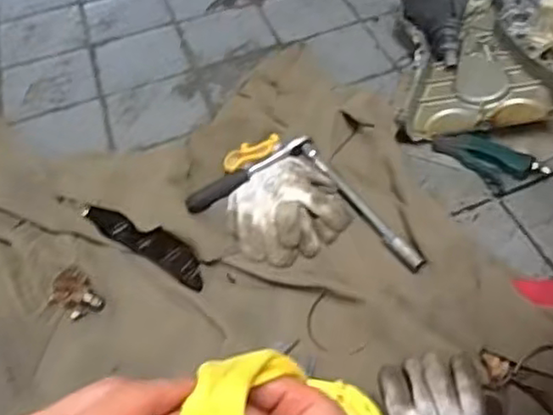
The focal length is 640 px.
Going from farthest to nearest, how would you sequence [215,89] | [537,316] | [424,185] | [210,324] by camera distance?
1. [215,89]
2. [424,185]
3. [210,324]
4. [537,316]

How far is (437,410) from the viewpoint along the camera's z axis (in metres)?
0.639

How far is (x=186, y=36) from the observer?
44.63 inches

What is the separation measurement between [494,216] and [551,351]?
20.2 centimetres

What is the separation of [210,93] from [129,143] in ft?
0.499

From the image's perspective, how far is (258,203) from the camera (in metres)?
0.847

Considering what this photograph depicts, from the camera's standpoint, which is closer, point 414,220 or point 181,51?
point 414,220

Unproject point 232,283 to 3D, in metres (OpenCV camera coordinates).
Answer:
(-0.048, 0.088, 0.811)

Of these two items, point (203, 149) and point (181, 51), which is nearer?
point (203, 149)

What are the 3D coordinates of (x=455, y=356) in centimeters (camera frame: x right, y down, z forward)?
(19.1, 15.6, 68.8)

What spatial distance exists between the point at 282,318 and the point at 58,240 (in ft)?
1.009

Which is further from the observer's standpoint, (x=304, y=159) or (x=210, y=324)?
(x=304, y=159)

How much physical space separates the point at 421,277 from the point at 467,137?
0.777 ft

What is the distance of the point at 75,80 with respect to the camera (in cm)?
110.9

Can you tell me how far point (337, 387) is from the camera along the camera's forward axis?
0.686 meters

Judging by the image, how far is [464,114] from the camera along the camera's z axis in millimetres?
870

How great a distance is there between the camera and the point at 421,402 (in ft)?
2.134

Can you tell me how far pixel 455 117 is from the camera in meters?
0.880

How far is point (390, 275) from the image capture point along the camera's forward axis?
0.768 metres

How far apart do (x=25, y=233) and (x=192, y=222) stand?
209 mm

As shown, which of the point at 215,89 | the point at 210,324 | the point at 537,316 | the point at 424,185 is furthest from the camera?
the point at 215,89

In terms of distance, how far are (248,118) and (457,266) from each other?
36.7cm

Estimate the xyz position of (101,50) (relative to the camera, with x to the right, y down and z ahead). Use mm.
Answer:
(-295, -273, 1141)
